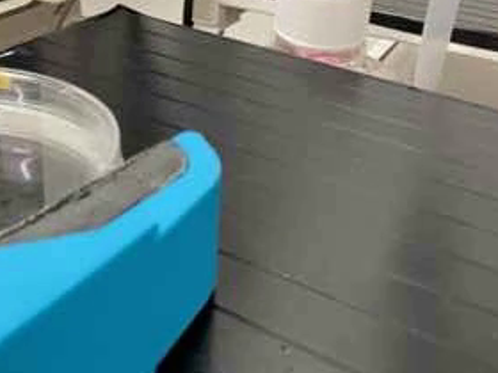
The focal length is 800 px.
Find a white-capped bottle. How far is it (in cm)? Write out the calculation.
Position in the image: (324, 6)
Opposite edges: (273, 3), (369, 17)
Span in the image = sqrt((369 - 273)^2 + (17 - 3)^2) = 97 px
Actual span: about 4.0 cm
Distance from the camera = focal length * actual span / span in the image = 800 * 4.0 / 97 = 33.0 cm
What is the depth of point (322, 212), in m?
0.218
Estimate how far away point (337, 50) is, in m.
0.334
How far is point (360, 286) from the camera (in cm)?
18.8
